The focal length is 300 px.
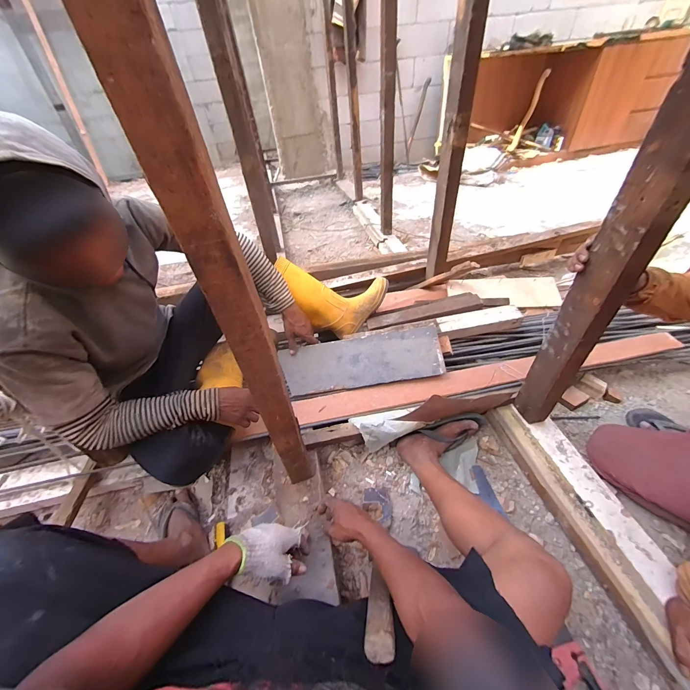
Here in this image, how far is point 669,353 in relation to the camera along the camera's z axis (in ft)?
3.00

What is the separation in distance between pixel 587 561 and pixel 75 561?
0.92 m

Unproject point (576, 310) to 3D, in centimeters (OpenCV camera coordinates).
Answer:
(46.4, -6.9, 60.3)

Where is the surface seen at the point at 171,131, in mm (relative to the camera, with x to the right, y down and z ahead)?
(-148, -182, 256)

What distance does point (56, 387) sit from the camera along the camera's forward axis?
562 millimetres

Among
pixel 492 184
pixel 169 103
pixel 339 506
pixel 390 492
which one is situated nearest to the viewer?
pixel 169 103

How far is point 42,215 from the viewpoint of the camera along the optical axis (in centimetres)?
43.0

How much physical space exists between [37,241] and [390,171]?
1.50 metres

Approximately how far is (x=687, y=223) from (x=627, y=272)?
1.78 meters

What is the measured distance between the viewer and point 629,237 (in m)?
0.48

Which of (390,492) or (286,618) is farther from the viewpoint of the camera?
(390,492)

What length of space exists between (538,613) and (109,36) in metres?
0.77

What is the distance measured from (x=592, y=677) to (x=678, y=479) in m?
0.41

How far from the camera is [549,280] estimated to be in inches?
44.92

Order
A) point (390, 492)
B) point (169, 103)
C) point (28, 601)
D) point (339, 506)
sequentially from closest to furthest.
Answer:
point (169, 103) → point (28, 601) → point (339, 506) → point (390, 492)

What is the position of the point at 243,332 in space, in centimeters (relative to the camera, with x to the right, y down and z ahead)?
(-13.7, -1.7, 40.6)

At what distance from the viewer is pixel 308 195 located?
8.405ft

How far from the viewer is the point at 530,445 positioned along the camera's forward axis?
787 millimetres

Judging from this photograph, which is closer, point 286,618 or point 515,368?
point 286,618

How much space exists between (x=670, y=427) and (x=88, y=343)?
138.2 centimetres

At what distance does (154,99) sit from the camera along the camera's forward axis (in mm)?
240

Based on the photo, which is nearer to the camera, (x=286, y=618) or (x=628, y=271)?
(x=286, y=618)

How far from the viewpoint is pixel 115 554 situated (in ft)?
1.44
